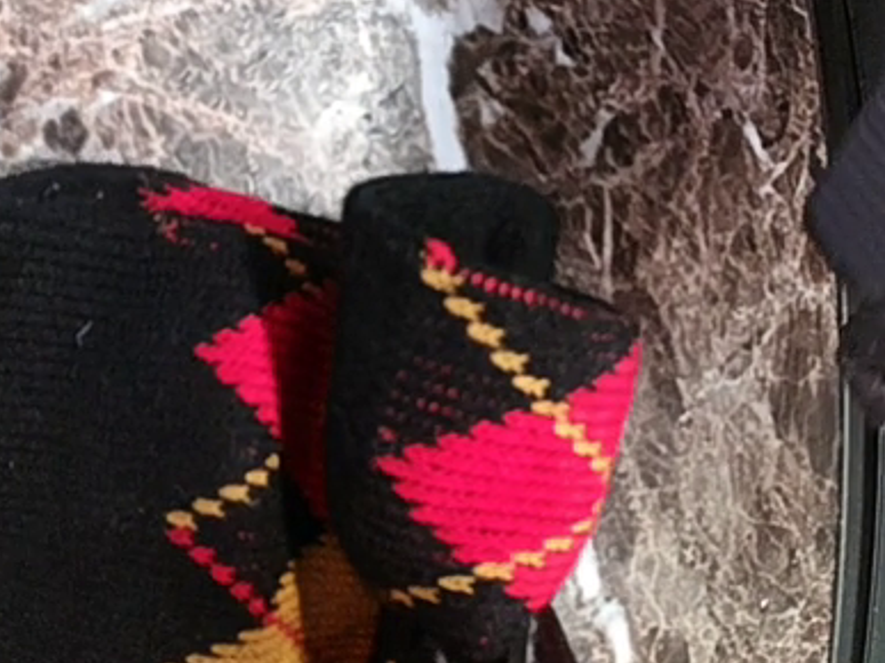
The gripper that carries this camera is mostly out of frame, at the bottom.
From the fingertips, the distance to the argyle fabric near (174, 426) comes to 5 cm.
